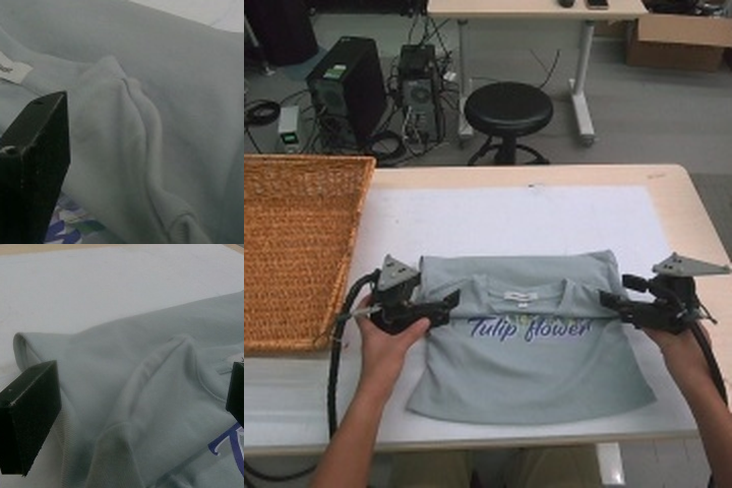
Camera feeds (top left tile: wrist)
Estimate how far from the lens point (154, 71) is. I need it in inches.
7.4 inches

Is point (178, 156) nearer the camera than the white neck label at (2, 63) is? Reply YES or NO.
YES

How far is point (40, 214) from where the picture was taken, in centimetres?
8.0 centimetres

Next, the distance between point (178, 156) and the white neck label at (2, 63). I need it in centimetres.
12.9 centimetres

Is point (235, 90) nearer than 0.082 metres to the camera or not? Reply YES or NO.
NO

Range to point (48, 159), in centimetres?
8.7 centimetres

